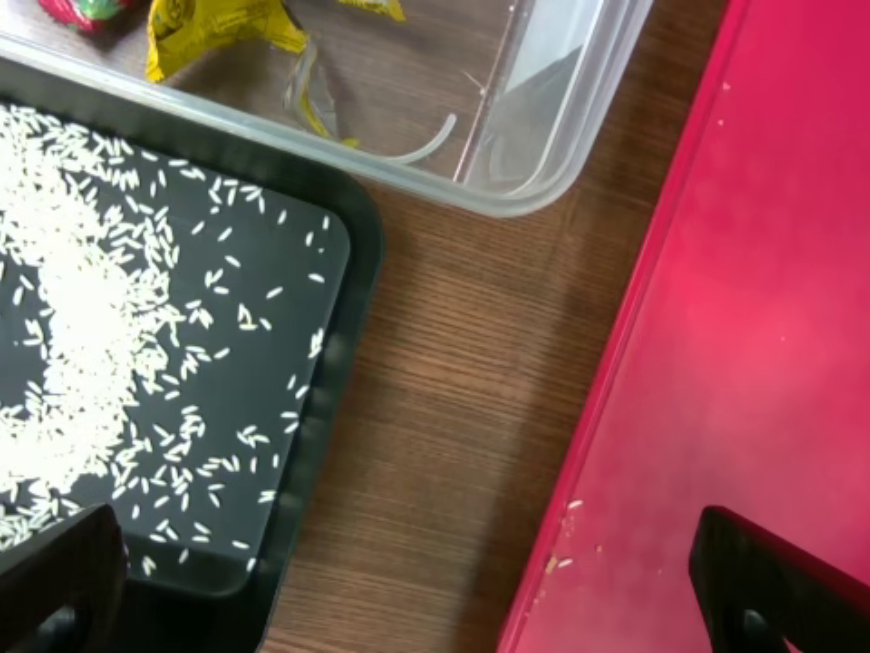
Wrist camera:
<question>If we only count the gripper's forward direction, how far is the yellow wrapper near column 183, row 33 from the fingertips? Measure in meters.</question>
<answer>0.128 meters</answer>
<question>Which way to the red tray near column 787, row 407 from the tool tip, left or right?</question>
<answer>Right</answer>
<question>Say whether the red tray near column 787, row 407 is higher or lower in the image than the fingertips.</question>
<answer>Higher</answer>
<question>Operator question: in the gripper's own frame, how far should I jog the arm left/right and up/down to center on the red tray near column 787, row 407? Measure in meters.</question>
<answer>0.169 meters right, 0.075 meters down</answer>
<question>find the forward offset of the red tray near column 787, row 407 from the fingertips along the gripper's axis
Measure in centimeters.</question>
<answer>15.0 centimeters</answer>
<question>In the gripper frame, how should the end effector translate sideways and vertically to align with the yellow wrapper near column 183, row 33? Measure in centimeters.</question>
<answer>6.9 centimeters left, 7.5 centimeters up</answer>
